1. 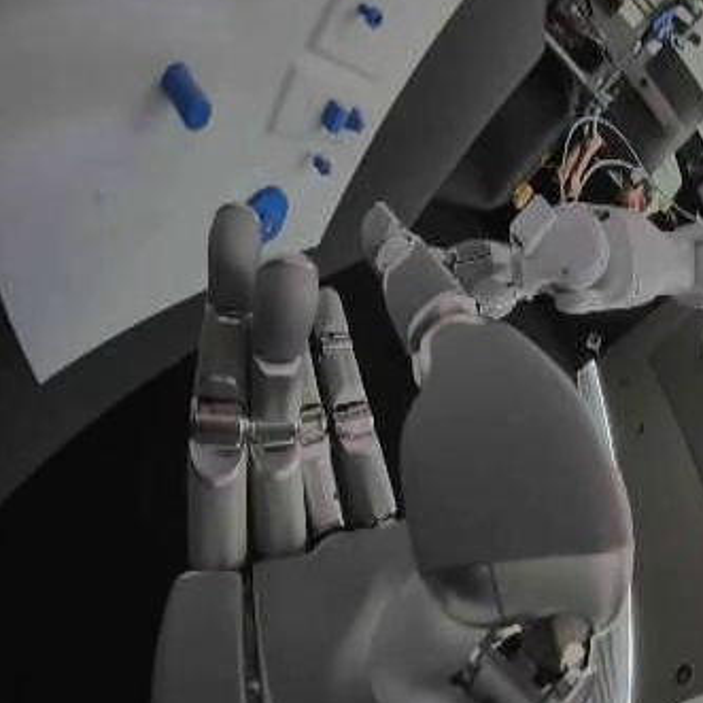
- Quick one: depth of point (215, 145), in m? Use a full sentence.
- The depth at point (215, 145) is 0.19 m.
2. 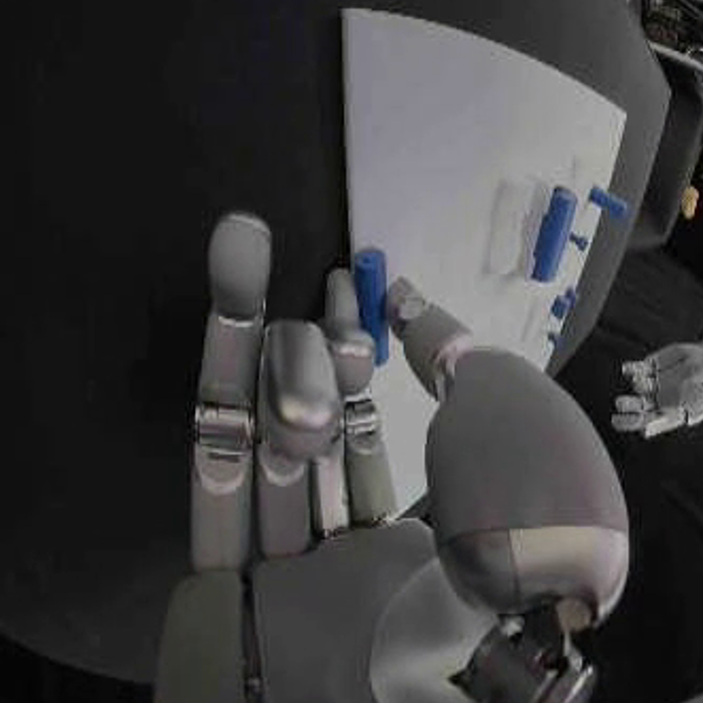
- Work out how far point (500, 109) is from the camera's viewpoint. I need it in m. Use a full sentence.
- The photo places point (500, 109) at a depth of 0.12 m.
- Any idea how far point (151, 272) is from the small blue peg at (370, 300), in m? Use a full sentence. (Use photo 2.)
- Point (151, 272) and the small blue peg at (370, 300) are 0.09 m apart.
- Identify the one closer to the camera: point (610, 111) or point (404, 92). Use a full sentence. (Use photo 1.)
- Weighing point (610, 111) against point (404, 92) for camera distance, the nearer is point (404, 92).
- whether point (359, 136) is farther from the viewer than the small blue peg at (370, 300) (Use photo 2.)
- no
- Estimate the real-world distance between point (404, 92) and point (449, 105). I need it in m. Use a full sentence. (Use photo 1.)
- Between point (404, 92) and point (449, 105), the distance is 0.15 m.
